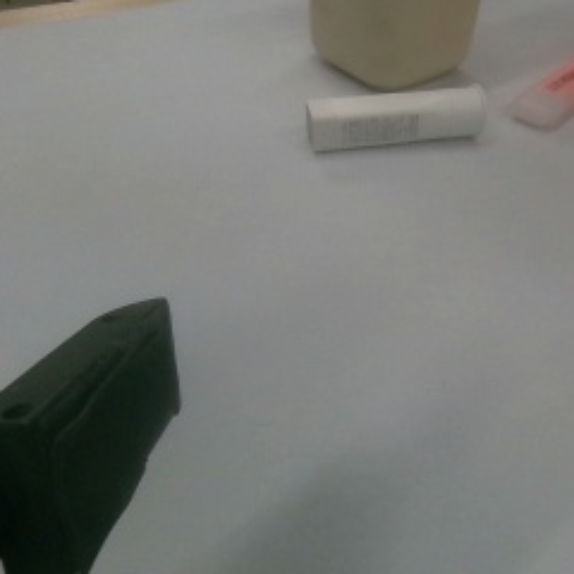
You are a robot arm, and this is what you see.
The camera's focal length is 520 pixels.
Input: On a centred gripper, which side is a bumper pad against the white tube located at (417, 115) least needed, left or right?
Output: left
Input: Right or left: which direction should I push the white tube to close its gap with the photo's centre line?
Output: left
